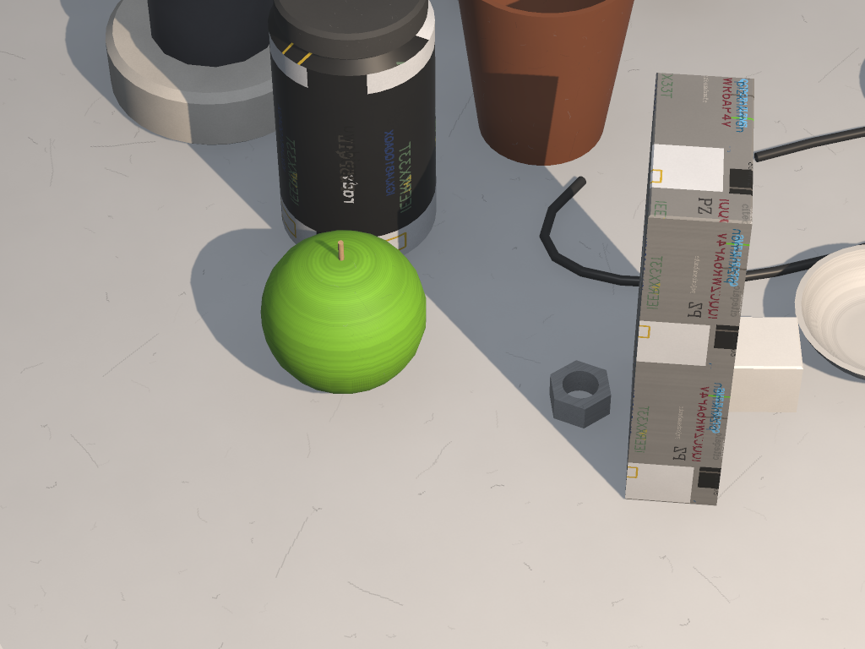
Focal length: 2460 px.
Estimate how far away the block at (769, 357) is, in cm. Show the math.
Actual size ≈ 4.3 cm
Endpoints: (763, 411), (775, 317)
Apparent size = √((775 - 763)² + (411 - 317)²) = 95 px
Depth = focal length × actual size / apparent size = 2460 × 4.3 / 95 = 111.3 cm
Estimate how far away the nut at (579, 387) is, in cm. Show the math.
Actual size ≈ 3.1 cm
Endpoints: (579, 362), (579, 427)
Apparent size = 427 - 362 = 65 px
Depth = focal length × actual size / apparent size = 2460 × 3.1 / 65 = 117.3 cm
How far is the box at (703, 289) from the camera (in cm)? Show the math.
Actual size ≈ 4.1 cm
Endpoints: (639, 284), (742, 293)
Apparent size = √((742 - 639)² + (293 - 284)²) = 103 px
Depth = focal length × actual size / apparent size = 2460 × 4.1 / 103 = 97.9 cm
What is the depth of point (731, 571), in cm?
105.3
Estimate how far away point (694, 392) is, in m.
1.023
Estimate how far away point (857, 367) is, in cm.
112.6
